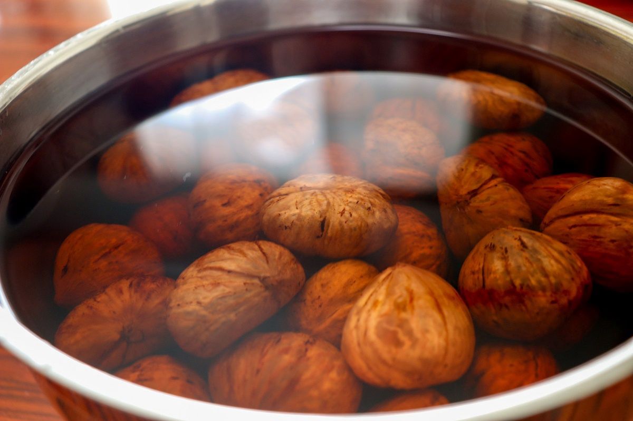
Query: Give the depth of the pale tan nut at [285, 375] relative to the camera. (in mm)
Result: 191
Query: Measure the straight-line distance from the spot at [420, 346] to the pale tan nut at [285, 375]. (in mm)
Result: 31
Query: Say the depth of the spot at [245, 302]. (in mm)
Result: 202
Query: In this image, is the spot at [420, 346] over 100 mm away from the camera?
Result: Yes.
